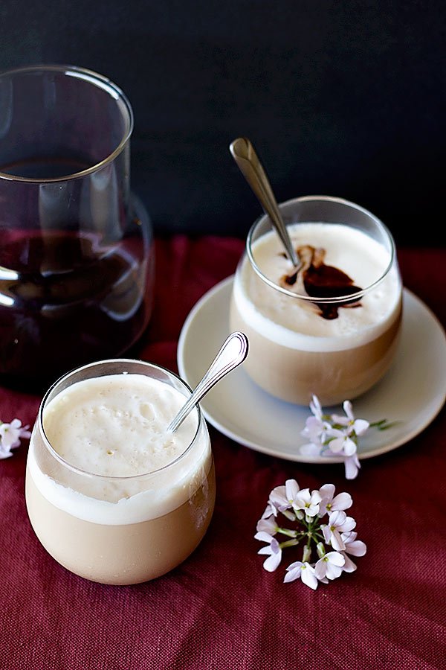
How far is the glass rim near 95,474 from me, looking through this camera? Tell me briefly. -> Roughly 22.0 in.
Is the short stemless glass near 119,504 in front of the metal teaspoon near 262,190, as seen from the camera? -> Yes
What's the z-distance of point 178,24 from the camera? Tell me briefly. -> 28.2 in from the camera.
Give me the difference in range between point 169,170 and point 317,409, the first being farther. Tell me briefly. -> By about 4.8 in.
Point 200,16 is how far from the camera? Tell me briefly. -> 28.0 in.
Not the pixel distance, the real one: how far is point 169,170 from the glass rim near 95,474? Tell me briefly. -> Roughly 11.0 in in a straight line.
